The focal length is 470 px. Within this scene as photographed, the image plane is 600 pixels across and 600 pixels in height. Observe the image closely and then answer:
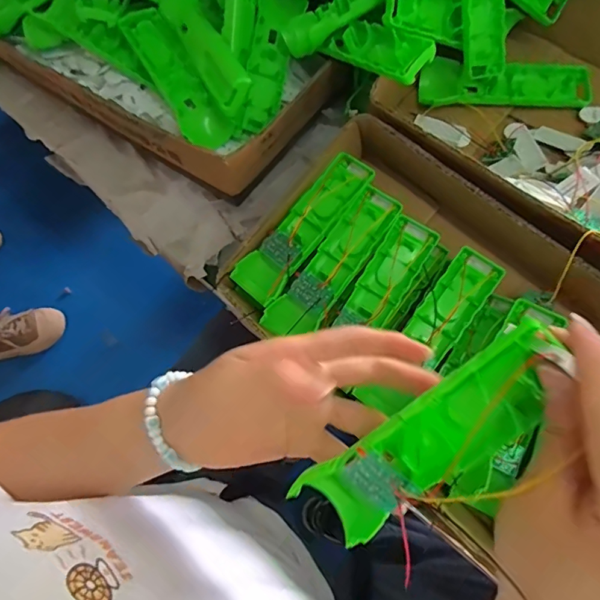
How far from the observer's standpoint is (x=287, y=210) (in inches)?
17.43

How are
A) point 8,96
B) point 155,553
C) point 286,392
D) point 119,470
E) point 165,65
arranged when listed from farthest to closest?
1. point 8,96
2. point 165,65
3. point 119,470
4. point 155,553
5. point 286,392

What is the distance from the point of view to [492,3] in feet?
1.43

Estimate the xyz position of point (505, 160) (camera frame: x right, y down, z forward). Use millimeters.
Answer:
(199, -135, 456)

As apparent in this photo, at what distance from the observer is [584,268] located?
0.36 metres

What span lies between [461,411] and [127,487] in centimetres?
22.9

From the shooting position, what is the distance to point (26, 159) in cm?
147.4

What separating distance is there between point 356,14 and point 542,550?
0.45 metres

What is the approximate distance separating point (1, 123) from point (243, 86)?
4.618 ft

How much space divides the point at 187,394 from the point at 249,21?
375mm

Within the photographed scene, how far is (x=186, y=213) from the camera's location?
0.52m

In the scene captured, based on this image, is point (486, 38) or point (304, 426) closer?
point (304, 426)

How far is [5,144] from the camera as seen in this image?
145.9cm

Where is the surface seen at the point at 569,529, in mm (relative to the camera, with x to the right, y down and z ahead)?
(105, 89, 183)

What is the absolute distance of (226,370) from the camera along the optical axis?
25.5 cm

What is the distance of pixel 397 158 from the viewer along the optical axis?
1.419 feet

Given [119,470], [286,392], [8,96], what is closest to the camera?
[286,392]

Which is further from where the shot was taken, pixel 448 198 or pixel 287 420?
pixel 448 198

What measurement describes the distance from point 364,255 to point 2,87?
53.0 centimetres

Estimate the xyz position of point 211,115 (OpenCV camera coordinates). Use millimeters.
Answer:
(-89, -185, 472)

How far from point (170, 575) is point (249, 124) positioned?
400 millimetres

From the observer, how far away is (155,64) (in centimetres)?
47.3

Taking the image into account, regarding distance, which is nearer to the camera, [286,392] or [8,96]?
[286,392]
